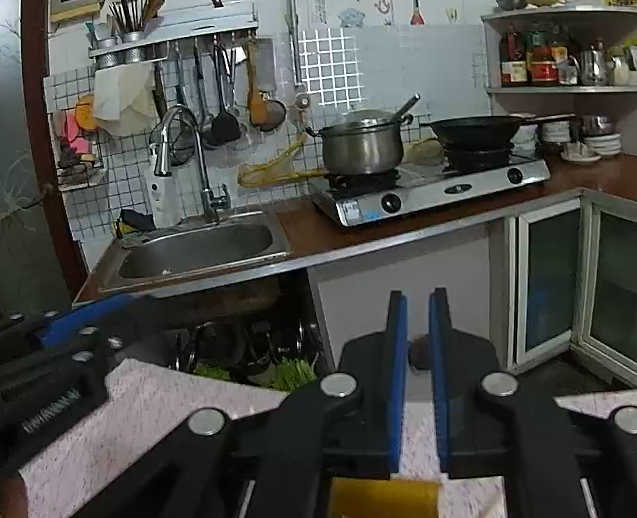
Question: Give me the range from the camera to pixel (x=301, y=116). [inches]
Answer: 56.8 in

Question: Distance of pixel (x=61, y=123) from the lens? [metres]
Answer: 1.272 m

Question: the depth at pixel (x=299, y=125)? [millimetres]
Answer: 1477 mm

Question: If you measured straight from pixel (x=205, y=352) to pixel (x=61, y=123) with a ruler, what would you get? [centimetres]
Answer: 93.3 cm

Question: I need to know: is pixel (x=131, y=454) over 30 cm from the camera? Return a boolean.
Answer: true

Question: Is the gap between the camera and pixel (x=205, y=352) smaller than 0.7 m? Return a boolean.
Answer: false

